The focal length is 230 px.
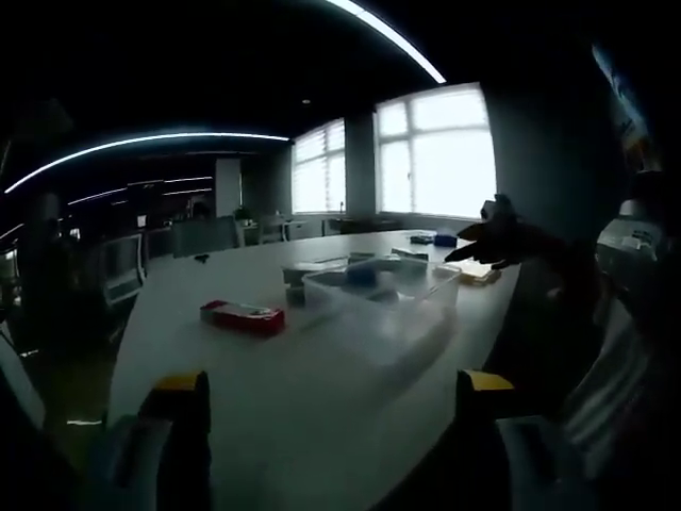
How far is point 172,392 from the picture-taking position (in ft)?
0.23

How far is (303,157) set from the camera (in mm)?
4405

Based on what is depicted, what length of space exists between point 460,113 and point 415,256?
8.403 ft

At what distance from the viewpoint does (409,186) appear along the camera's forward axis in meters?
2.73

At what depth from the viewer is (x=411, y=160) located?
8.547 feet

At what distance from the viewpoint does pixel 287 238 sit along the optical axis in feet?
12.34

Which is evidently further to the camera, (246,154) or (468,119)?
(246,154)

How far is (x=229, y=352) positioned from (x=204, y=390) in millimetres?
189

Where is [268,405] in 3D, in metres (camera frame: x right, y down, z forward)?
(-0.064, 0.125, 0.176)

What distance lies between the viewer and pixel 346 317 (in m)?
0.27

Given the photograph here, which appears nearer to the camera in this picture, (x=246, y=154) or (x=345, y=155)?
(x=345, y=155)

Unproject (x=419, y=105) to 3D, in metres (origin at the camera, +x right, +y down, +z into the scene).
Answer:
(1.091, -2.189, 2.260)

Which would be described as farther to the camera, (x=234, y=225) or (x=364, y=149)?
(x=364, y=149)

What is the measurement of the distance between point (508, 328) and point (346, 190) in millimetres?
3581

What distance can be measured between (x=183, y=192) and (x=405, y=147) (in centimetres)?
506.7

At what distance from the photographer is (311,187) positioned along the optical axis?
14.399ft

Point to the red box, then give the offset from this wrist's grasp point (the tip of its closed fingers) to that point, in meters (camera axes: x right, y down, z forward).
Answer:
(245, 317), offset (-0.131, 0.018, 0.177)

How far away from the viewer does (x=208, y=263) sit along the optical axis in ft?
2.57
